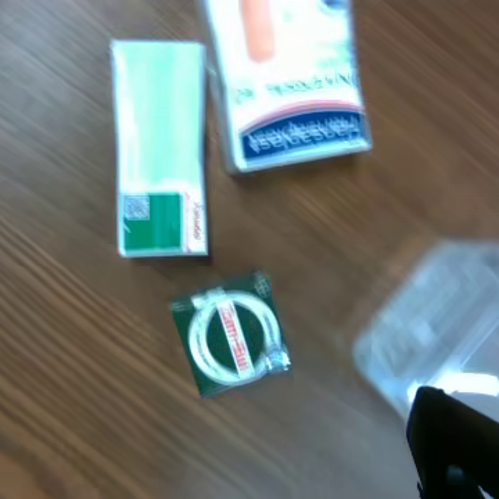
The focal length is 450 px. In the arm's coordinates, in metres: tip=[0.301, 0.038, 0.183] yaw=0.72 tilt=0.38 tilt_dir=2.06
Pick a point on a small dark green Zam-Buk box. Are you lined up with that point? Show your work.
Small dark green Zam-Buk box: at (226, 316)
Going straight down, the gripper lands at: (166, 275)
Gap right in the picture ~ 0.035 m
Gap up in the picture ~ -0.022 m
Picture right, in the arm's axes = (cos(yaw), sin(yaw)) = (cos(0.72), sin(0.72)) = (0.752, 0.659)
Picture up, in the arm's axes = (-sin(yaw), cos(yaw)) = (-0.659, 0.752)
Move = gap right * picture right + gap up * picture up = 0.035 * (0.752, 0.659) + (-0.022) * (-0.659, 0.752) = (0.041, 0.007) m
Goal = tip + move = (0.301, 0.038) + (0.041, 0.007) = (0.342, 0.045) m
Length of the move = sqrt(0.041**2 + 0.007**2) = 0.042 m
Lined up (within 0.02 m)? 0.042 >= 0.02, so no
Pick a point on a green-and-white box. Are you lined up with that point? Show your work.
Green-and-white box: at (158, 67)
Going straight down, the gripper lands at: (166, 275)
Gap right in the picture ~ -0.006 m
Gap up in the picture ~ 0.122 m
Picture right, in the arm's axes = (cos(yaw), sin(yaw)) = (cos(0.72), sin(0.72)) = (0.752, 0.659)
Picture up, in the arm's axes = (-sin(yaw), cos(yaw)) = (-0.659, 0.752)
Move = gap right * picture right + gap up * picture up = -0.006 * (0.752, 0.659) + 0.122 * (-0.659, 0.752) = (-0.085, 0.088) m
Goal = tip + move = (0.301, 0.038) + (-0.085, 0.088) = (0.216, 0.126) m
Length of the move = sqrt((-0.085)**2 + 0.088**2) = 0.122 m
Lined up (within 0.02 m)? 0.122 >= 0.02, so no
